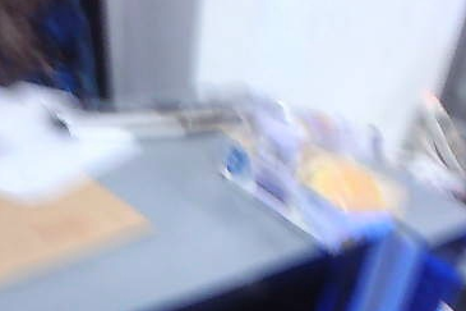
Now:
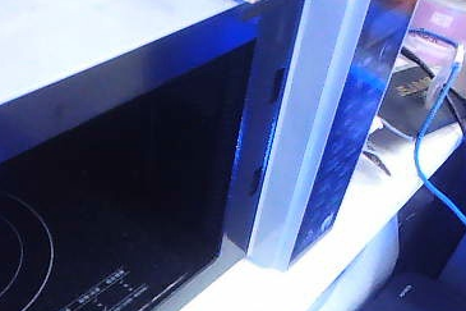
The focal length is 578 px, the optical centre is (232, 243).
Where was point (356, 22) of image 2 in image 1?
[416, 261]
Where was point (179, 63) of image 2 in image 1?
[277, 284]
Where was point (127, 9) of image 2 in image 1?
[248, 248]
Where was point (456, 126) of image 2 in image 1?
out of view
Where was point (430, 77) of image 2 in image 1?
out of view
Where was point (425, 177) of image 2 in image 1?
out of view
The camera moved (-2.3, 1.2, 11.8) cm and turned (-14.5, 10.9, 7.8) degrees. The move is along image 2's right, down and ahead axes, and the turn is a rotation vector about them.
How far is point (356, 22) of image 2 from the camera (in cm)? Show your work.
Same point in image 1: (416, 261)
Lens distortion: small
With the camera's turn undone = (416, 261) rotated by (14.5, -10.9, -7.8) degrees = (295, 97)
Disparity in y = 97 - 22 = 75 px
Pixels from centre = 97 - 243 = -146 px
Depth = (focal length * move down - pixels from centre * move ahead) / disparity = (578 * 1.2 - (-146) * 11.8) / 75 = (693.6 - (-1722.8)) / 75 = 2416.4 / 75 = 32.2 cm
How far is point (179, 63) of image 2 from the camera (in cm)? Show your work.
Same point in image 1: (277, 284)
Lens distortion: small
With the camera's turn undone = (277, 284) rotated by (14.5, -10.9, -7.8) degrees = (161, 137)
Disparity in y = 137 - 63 = 74 px
Pixels from centre = 137 - 243 = -106 px
Depth = (focal length * move down - pixels from centre * move ahead) / disparity = (578 * 1.2 - (-106) * 11.8) / 74 = (693.6 - (-1250.8)) / 74 = 1944.4 / 74 = 26.3 cm
